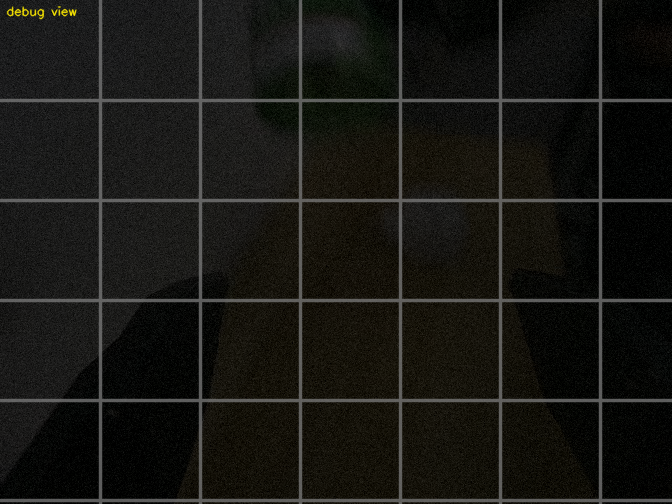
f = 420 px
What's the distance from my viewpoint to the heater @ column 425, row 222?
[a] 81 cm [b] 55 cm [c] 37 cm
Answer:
[c] 37 cm
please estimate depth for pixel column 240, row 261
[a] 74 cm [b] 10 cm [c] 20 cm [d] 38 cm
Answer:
[d] 38 cm
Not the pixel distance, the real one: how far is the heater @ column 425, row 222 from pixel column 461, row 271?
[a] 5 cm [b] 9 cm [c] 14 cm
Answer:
[a] 5 cm
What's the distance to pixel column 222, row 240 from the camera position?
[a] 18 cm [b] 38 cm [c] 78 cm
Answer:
[b] 38 cm
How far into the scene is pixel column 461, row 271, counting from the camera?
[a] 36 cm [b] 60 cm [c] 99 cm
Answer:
[a] 36 cm
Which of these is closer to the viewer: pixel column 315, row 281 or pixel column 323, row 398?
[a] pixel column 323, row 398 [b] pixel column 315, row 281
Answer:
[a] pixel column 323, row 398
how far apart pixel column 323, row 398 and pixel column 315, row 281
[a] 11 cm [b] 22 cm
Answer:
[a] 11 cm
